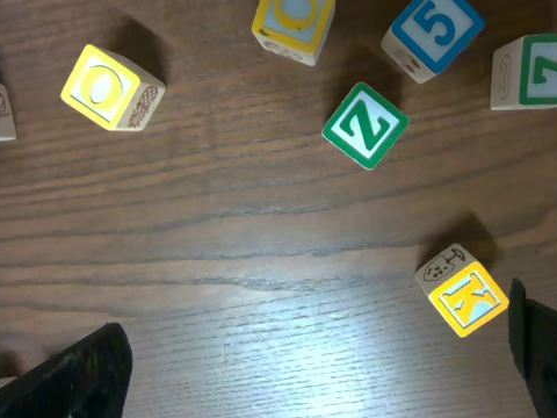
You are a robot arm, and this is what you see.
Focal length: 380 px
Which way should I jog the tool to line it up with the yellow block at (468, 300), left or right?
=> right
In the direction the fingers point, how far is the yellow block at (468, 300) ahead of the jaws? Roughly is fine.
=> 8 centimetres
